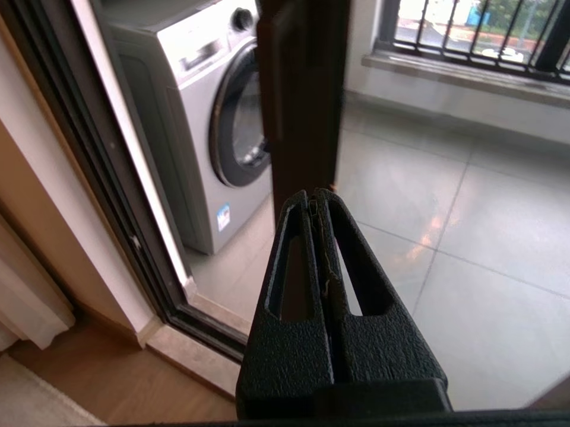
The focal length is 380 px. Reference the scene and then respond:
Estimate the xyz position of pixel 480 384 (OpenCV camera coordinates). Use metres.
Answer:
(0.581, 0.512, 1.146)

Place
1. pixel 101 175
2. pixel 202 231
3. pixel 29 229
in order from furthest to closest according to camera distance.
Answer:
pixel 202 231 > pixel 29 229 > pixel 101 175

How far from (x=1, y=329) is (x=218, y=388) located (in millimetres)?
727

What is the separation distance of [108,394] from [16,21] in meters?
1.01

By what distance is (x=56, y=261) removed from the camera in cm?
113.3

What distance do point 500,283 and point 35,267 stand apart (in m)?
1.54

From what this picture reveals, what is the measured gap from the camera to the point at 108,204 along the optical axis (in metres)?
0.88

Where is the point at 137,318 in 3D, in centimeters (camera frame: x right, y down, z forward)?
(-45.6, 32.0, 116.2)

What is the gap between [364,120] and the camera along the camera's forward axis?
203.4cm

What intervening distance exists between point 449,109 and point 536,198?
1.952 ft

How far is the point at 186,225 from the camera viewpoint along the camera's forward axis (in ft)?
4.56

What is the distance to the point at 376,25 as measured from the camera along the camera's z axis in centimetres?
189.9

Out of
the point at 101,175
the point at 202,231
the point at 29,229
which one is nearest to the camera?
the point at 101,175

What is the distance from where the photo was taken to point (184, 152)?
111.4 cm

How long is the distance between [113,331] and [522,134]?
6.315 ft

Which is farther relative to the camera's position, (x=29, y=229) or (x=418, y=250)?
(x=418, y=250)

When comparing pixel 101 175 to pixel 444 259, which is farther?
pixel 444 259

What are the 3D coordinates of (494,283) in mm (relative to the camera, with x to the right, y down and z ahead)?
(735, 248, 1356)

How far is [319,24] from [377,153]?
1530 millimetres

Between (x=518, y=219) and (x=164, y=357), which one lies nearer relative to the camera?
(x=164, y=357)

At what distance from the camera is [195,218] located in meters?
1.32

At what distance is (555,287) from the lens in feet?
4.39

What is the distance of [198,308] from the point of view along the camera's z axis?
1.31 metres
